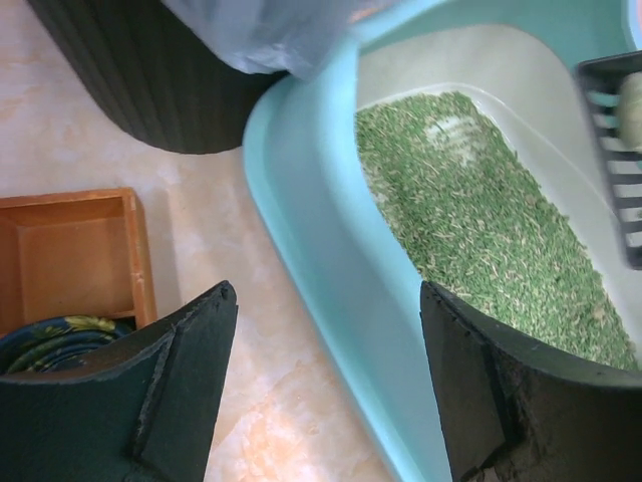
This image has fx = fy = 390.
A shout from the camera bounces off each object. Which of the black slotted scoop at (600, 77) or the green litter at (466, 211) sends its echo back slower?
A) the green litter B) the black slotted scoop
A) the green litter
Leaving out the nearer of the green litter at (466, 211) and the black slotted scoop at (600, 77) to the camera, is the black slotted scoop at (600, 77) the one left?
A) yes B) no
B) no
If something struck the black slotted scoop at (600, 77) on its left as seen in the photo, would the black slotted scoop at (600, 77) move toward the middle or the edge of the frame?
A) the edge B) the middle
A) the edge
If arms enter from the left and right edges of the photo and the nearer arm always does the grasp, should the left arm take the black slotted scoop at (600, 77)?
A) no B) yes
A) no
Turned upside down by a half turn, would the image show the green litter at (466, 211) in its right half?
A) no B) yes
A) no
